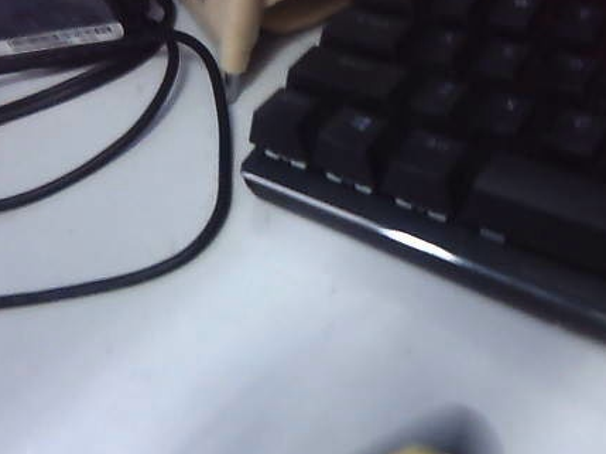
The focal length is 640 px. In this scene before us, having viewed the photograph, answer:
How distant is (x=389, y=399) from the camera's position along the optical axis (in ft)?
0.529

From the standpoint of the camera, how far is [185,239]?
20.8 cm

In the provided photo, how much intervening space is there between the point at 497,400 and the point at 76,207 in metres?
0.153

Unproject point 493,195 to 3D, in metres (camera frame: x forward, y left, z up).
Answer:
(0.151, -0.046, 0.007)

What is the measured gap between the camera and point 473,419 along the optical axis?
0.153 metres

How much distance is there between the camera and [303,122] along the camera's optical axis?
184 mm

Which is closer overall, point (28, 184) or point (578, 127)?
point (578, 127)

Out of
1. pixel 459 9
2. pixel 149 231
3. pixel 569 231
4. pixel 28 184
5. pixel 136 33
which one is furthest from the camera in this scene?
pixel 136 33

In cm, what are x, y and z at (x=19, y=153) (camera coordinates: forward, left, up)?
(25.1, 10.7, 2.8)

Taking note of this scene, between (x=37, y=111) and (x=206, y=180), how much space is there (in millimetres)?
89

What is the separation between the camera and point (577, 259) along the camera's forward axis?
146 mm

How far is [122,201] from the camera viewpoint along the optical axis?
0.736 feet

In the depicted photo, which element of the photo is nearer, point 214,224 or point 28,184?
point 214,224

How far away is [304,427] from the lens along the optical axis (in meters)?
0.161

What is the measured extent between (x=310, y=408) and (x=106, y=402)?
0.186 ft

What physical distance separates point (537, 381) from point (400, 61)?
0.318 ft

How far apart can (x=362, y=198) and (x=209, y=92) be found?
0.321 ft

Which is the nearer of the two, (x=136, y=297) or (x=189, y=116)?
(x=136, y=297)

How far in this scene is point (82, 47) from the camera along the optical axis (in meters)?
0.271

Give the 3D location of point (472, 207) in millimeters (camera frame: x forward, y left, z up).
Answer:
(157, -42, 5)

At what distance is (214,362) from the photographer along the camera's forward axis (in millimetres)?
179

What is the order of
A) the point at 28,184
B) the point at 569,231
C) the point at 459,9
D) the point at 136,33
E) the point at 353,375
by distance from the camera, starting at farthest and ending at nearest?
the point at 136,33 > the point at 28,184 > the point at 459,9 > the point at 353,375 > the point at 569,231

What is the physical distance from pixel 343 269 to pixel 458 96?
5.9 cm
